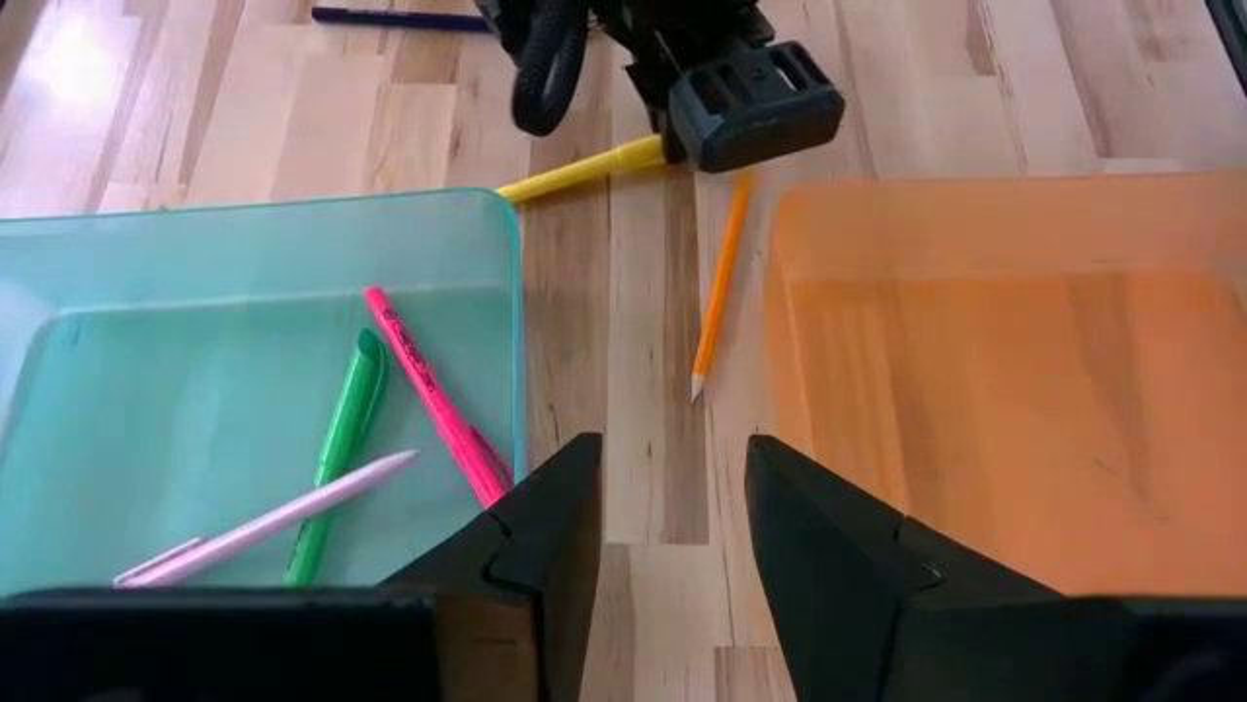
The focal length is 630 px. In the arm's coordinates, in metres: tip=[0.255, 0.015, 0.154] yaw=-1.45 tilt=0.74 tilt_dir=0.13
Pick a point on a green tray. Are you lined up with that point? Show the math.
Green tray: at (117, 275)
Spot straight below the gripper: (657, 554)
Gap right in the picture ≈ -0.251 m
Gap up in the picture ≈ 0.123 m
Picture right, in the arm's axes = (cos(yaw), sin(yaw)) = (cos(-1.45), sin(-1.45)) = (0.121, -0.993)
Picture up, in the arm's axes = (-sin(yaw), cos(yaw)) = (0.993, 0.121)
Move = gap right * picture right + gap up * picture up = -0.251 * (0.121, -0.993) + 0.123 * (0.993, 0.121) = (0.092, 0.264) m
New position = tip + move = (0.255, 0.015) + (0.092, 0.264) = (0.347, 0.279) m
Length of the move = sqrt(0.092^2 + 0.264^2) = 0.280 m
Lined up (within 0.02 m)? 0.280 >= 0.02, so no
